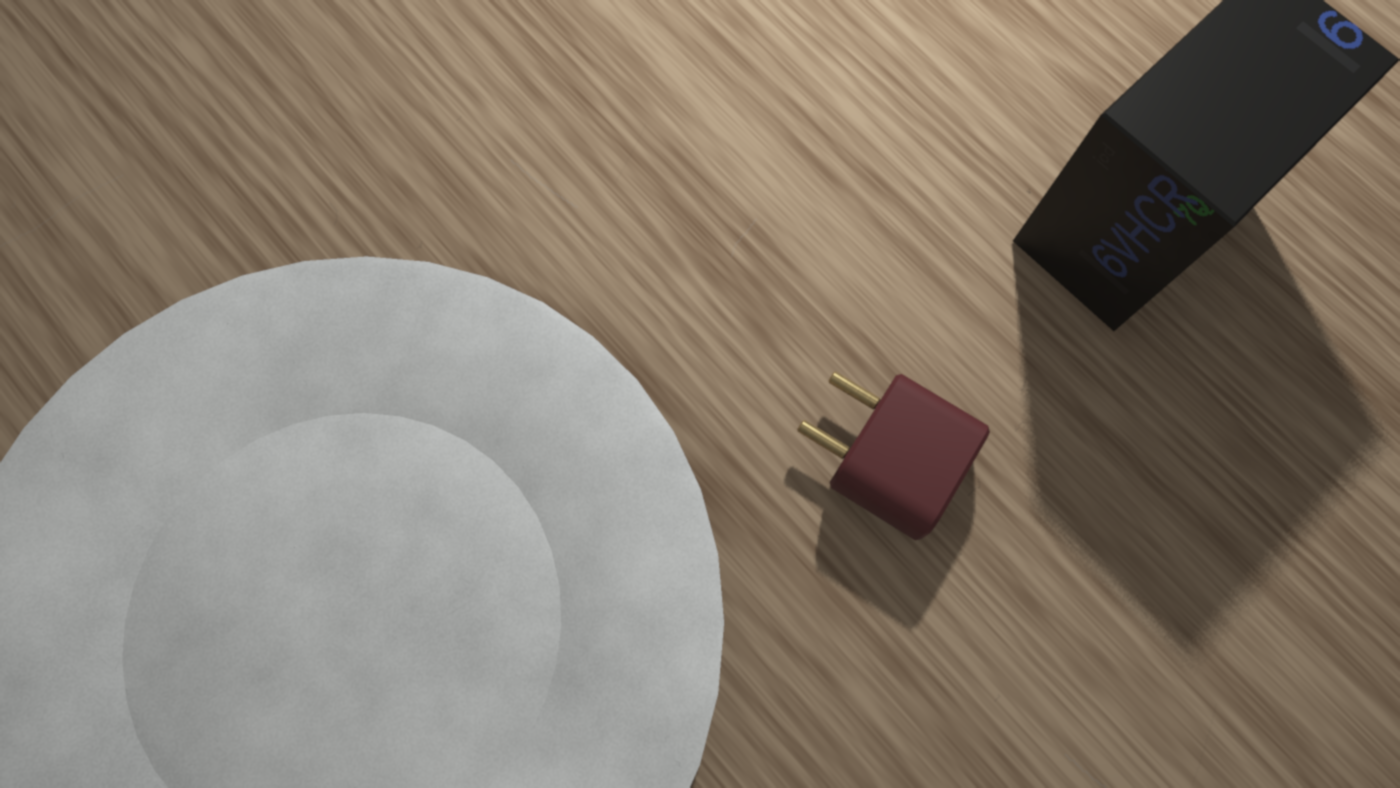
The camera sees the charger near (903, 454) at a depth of 31.3 cm.
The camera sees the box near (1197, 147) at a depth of 27.7 cm.
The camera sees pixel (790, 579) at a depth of 32.7 cm.
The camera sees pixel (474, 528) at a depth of 32.6 cm.
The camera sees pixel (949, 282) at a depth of 35.5 cm.
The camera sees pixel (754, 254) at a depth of 35.7 cm.
